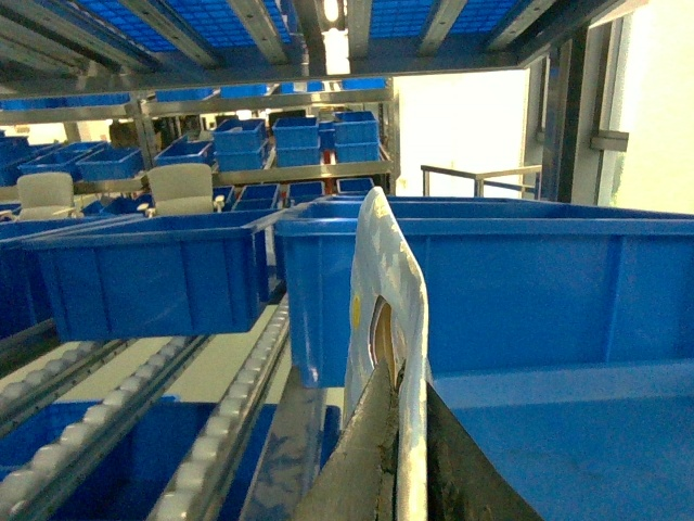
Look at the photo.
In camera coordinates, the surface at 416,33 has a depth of 92.0cm.
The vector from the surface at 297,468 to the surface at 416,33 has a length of 89.4cm.
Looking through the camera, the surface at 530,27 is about 88.6cm away.
